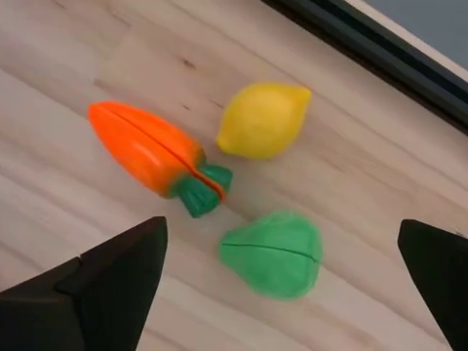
From the viewpoint of this photo, the yellow fruit near (x=264, y=111) is 17.8 centimetres away.
Measured from the camera, the green toy fruit near (x=270, y=250) is 17.0 centimetres away.
Measured in the wrist cam image, the yellow fruit near (x=264, y=111)'s vertical distance from the end effector's aim line is 2.8 centimetres up.
Your fingertips get to the toy carrot near (x=160, y=155) if you move the hand 5.9 centimetres to the left, 0.6 centimetres up and 7.1 centimetres forward.
